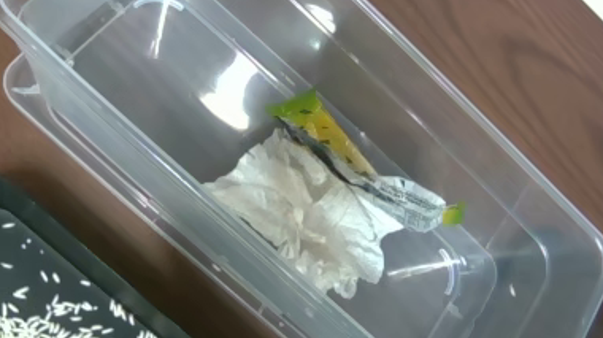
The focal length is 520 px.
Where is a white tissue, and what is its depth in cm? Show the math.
Pixel: (314, 216)
Edges: (244, 154), (380, 274)
Apparent span = sqrt((380 - 244)**2 + (274 - 154)**2) = 181 px
Actual span ~ 10.5 cm
Depth = focal length * actual span / apparent span = 520 * 10.5 / 181 = 30.2 cm
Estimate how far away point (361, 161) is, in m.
0.32
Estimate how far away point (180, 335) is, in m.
0.30
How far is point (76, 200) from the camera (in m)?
0.30
